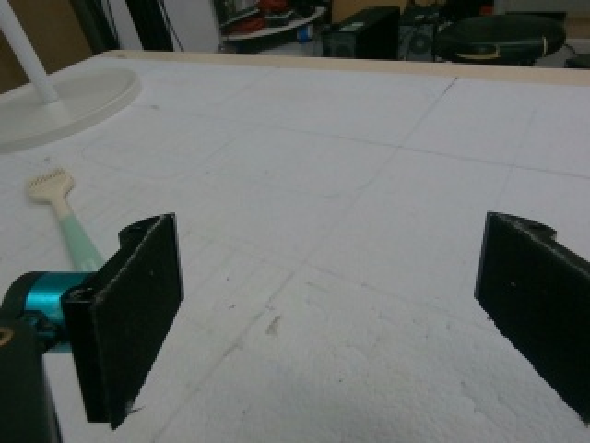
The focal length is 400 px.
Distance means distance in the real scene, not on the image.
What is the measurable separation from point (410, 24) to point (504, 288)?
5.713ft

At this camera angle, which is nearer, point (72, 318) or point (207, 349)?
point (72, 318)

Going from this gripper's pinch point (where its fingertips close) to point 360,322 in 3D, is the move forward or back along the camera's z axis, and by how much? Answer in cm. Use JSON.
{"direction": "forward", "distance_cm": 6.0}

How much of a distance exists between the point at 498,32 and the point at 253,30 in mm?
1833

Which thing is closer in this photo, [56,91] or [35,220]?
[35,220]

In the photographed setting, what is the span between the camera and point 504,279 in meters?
0.092

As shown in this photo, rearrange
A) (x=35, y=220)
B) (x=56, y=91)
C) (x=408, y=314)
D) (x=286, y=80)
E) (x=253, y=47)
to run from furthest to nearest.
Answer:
(x=253, y=47) → (x=56, y=91) → (x=286, y=80) → (x=35, y=220) → (x=408, y=314)

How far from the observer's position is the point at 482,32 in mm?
1053

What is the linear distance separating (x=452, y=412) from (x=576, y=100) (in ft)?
0.860

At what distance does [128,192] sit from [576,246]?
0.277 metres

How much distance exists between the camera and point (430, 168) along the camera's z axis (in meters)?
0.254

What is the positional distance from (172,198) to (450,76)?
266mm

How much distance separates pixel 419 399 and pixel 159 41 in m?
1.521

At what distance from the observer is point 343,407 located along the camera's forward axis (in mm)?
146

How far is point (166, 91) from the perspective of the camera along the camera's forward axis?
0.462 metres

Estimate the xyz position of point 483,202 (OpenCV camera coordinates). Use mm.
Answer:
(103, -11, 221)

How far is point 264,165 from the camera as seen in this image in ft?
0.954

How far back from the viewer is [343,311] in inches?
7.03

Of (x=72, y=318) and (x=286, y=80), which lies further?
(x=286, y=80)

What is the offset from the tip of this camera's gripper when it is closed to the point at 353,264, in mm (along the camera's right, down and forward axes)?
(22, 15, 87)

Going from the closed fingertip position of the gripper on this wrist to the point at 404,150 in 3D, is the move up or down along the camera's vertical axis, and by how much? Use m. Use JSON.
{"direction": "up", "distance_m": 0.055}

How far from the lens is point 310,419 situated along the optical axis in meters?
0.144

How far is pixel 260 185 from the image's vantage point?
0.271 metres

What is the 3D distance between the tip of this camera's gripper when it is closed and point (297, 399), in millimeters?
71

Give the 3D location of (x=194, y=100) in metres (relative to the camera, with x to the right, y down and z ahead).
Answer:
(-0.107, -0.128, 0.421)

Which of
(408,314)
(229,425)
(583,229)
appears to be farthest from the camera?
(583,229)

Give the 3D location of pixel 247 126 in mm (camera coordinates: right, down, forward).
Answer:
(-41, -83, 349)
